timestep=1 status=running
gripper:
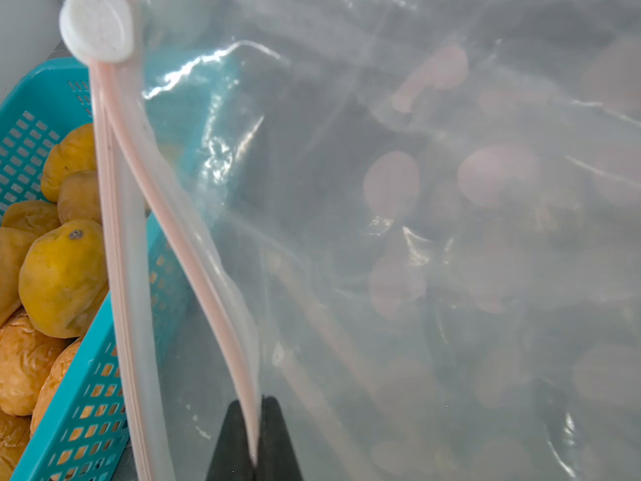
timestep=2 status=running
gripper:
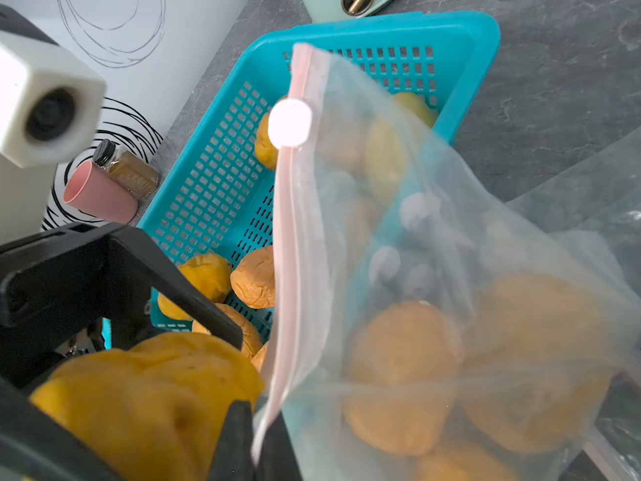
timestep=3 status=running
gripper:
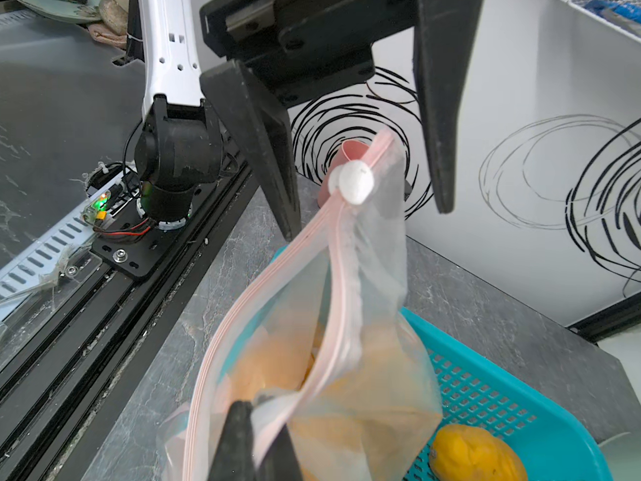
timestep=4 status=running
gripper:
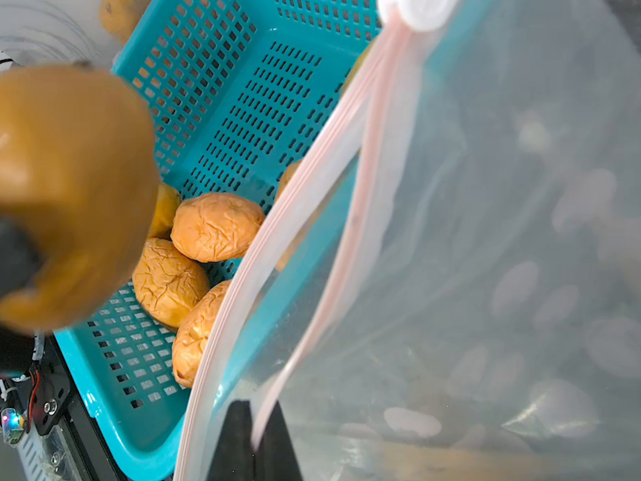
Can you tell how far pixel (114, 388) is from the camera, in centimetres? Roughly 19.9 cm from the viewpoint.
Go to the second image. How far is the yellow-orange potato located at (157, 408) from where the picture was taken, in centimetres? 9.0 cm from the camera.
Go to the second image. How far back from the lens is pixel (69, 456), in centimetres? Approximately 7.0 cm.
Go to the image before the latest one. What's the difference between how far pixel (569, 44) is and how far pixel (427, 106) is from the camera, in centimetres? Around 38.7 cm deeper.
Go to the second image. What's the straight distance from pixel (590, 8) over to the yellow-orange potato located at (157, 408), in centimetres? approx 42.8 cm
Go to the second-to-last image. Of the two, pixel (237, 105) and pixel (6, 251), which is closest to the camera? The closer one is pixel (237, 105).
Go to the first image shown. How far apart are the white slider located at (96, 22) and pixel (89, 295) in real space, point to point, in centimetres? About 19.2 cm apart.
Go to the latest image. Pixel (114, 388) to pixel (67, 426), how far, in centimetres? It's about 21.5 cm.
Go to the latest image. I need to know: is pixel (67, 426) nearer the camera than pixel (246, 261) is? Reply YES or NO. NO.
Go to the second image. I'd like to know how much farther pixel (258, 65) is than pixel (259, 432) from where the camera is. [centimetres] About 30.3 cm further away.
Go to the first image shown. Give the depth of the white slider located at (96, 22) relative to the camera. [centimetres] I'd estimate 5.5 cm.
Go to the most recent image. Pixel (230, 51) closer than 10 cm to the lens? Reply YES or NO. NO.
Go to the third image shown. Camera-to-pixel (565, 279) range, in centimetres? Somewhere near 72.4 cm.
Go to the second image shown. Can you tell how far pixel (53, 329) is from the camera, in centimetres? It's roughly 12.5 cm from the lens.
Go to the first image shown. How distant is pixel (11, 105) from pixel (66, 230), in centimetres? 19.6 cm or so.
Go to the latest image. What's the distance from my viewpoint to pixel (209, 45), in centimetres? About 31.1 cm.
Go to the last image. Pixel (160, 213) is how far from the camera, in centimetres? Around 28.9 cm.
